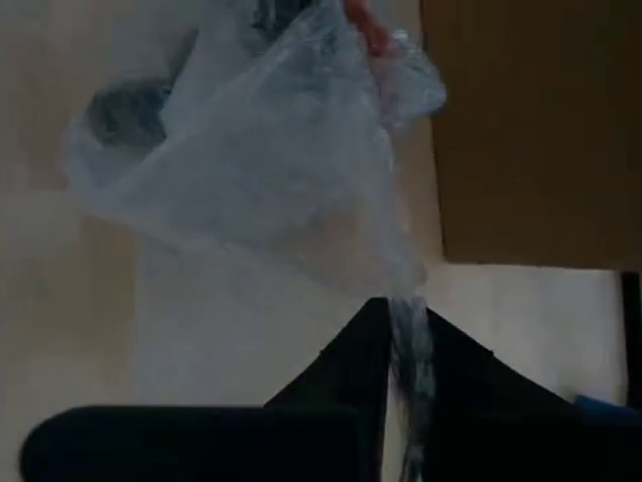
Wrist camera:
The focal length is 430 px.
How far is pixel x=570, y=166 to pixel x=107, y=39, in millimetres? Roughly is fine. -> about 276 mm
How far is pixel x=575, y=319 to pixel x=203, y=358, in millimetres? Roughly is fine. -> about 379 mm
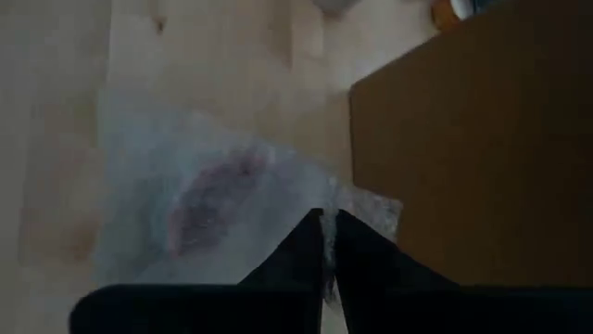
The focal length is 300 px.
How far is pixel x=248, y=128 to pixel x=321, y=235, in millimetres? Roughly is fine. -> about 240 mm
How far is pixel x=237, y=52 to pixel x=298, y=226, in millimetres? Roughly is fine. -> about 278 mm
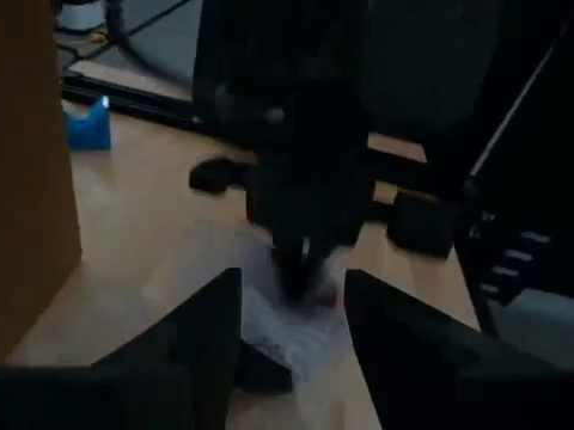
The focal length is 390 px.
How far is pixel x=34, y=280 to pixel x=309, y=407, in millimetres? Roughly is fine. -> about 267 mm
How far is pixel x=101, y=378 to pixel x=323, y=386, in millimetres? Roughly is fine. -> about 366 mm
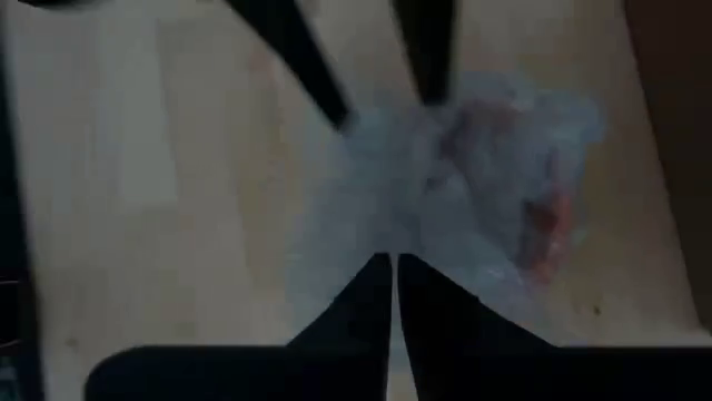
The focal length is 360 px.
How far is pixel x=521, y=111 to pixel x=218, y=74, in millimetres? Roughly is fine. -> about 226 mm
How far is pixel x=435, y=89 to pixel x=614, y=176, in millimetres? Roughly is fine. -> about 199 mm
